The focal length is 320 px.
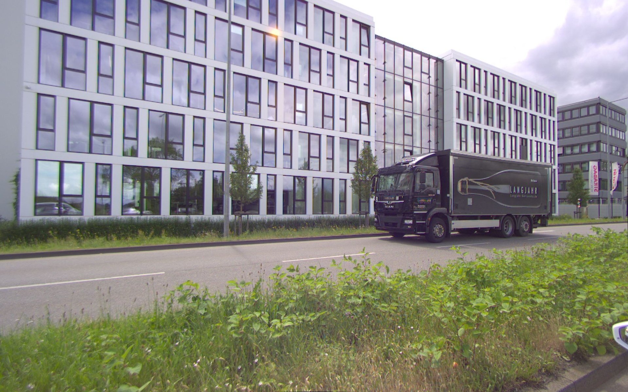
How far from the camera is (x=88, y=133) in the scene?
61.9 feet

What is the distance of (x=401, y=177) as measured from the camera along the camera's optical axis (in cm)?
1423

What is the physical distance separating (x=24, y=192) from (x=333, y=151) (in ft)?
67.3

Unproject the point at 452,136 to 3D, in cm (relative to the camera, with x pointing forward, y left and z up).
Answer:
(3644, -1540, 677)

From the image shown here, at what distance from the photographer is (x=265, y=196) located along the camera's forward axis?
80.4 ft

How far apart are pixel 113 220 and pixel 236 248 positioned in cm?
1273

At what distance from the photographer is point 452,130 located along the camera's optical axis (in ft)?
120

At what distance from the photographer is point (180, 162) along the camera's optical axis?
70.1 feet

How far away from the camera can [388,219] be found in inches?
517

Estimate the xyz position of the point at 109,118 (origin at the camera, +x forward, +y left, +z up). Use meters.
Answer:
(19.49, 12.54, 4.65)

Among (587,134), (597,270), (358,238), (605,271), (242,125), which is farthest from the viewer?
(587,134)

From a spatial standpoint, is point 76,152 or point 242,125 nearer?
point 76,152

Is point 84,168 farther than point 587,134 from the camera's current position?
No

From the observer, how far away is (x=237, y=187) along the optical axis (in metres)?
18.5

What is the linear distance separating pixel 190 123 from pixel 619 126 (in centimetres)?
8273

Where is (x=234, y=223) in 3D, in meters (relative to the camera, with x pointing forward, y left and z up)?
(22.20, 5.69, -1.68)

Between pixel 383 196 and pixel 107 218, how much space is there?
15.6 meters

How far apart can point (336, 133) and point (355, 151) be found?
2686 millimetres

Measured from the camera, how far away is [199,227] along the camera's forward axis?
21296mm

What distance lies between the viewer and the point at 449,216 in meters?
13.0

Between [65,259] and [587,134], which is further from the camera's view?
[587,134]

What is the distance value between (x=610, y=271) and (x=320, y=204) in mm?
22457

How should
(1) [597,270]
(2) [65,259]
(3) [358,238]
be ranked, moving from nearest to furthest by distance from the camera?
(1) [597,270] → (2) [65,259] → (3) [358,238]
